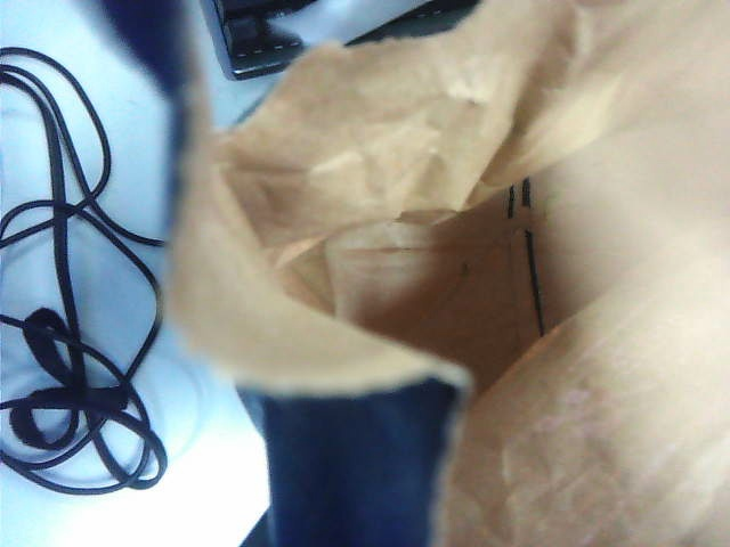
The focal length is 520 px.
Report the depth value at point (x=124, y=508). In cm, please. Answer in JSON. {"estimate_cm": 30.4}
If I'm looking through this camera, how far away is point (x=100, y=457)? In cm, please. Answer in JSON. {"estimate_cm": 30.3}
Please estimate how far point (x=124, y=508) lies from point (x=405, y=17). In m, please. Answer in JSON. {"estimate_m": 0.350}
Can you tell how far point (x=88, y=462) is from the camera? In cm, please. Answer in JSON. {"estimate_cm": 30.4}
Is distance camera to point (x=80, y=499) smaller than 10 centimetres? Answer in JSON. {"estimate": false}
